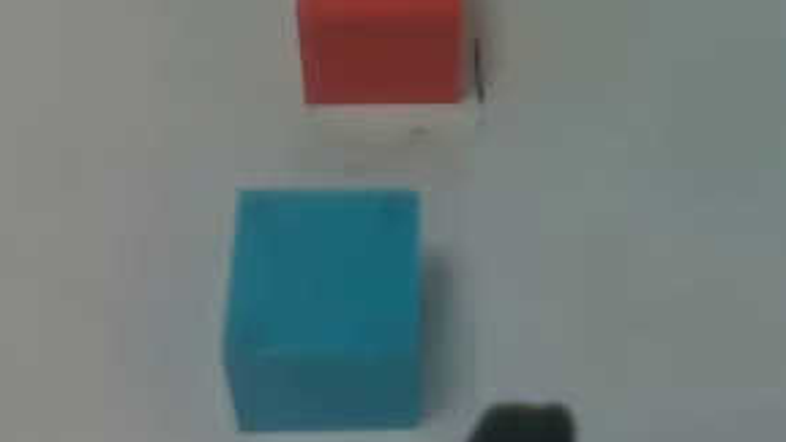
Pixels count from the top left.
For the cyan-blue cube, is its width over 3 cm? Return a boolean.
True
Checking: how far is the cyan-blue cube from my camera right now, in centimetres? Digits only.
35.3
